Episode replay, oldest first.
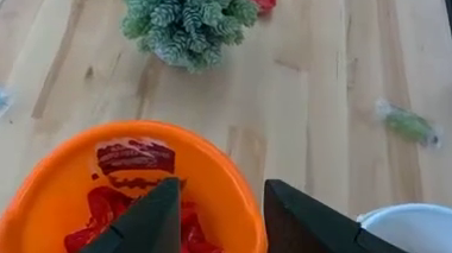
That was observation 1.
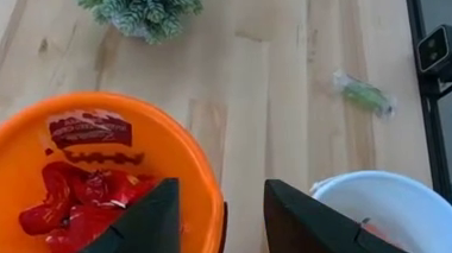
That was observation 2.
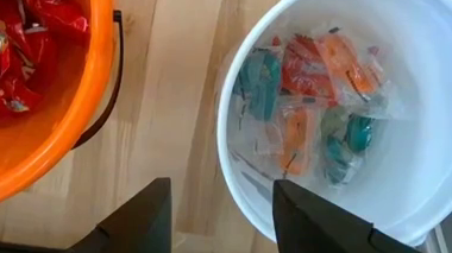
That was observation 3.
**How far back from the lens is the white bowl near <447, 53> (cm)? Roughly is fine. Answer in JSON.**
{"estimate_cm": 22}

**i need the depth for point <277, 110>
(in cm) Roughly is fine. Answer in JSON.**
{"estimate_cm": 26}

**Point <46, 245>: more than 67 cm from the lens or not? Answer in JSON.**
{"estimate": false}

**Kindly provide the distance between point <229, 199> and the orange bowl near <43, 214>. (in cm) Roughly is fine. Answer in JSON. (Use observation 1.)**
{"estimate_cm": 13}

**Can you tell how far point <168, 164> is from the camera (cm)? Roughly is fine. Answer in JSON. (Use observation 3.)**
{"estimate_cm": 30}

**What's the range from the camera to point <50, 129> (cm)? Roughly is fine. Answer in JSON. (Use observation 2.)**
{"estimate_cm": 27}

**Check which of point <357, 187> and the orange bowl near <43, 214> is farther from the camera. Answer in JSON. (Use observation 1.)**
{"estimate": "point <357, 187>"}

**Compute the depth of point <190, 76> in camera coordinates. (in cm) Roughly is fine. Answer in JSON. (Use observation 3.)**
{"estimate_cm": 29}

